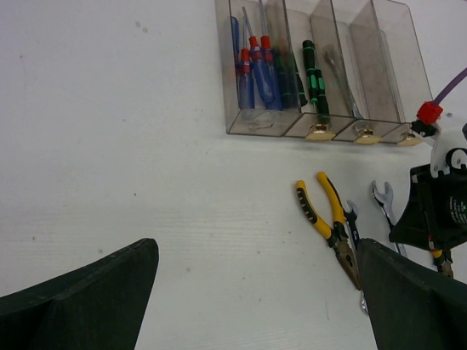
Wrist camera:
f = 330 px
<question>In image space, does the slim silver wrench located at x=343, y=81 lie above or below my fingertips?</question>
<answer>In the image, the slim silver wrench located at x=343, y=81 is above the fingertips.</answer>
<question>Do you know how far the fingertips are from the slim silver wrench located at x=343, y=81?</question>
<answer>About 16.2in straight-line.</answer>
